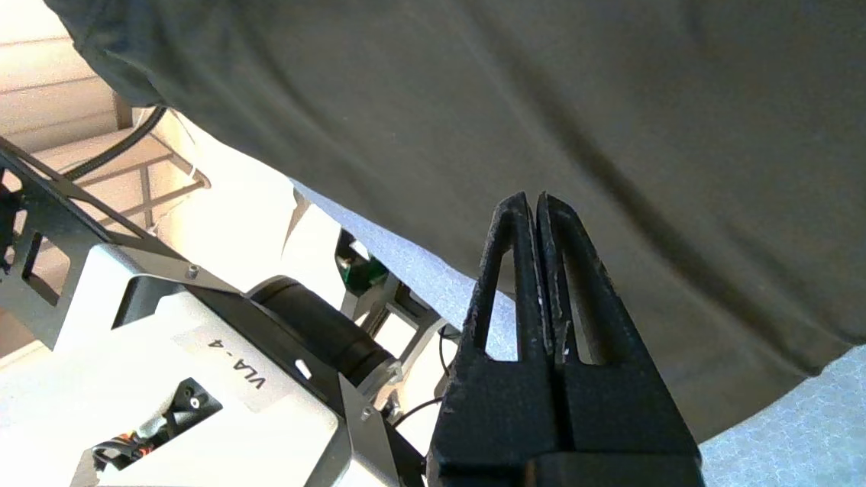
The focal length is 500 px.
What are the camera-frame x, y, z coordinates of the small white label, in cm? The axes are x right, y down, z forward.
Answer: (-24.5, 11.3, 43.0)
